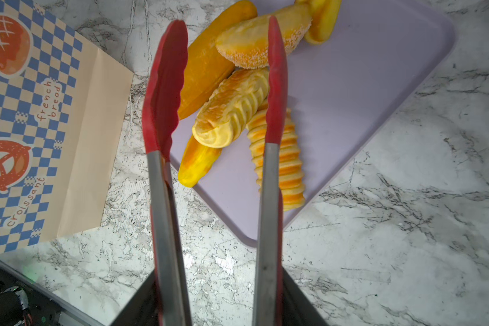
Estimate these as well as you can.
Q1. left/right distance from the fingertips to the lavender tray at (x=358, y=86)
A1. That's 19.5 cm right.

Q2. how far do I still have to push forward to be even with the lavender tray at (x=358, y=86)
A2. Something like 22.5 cm.

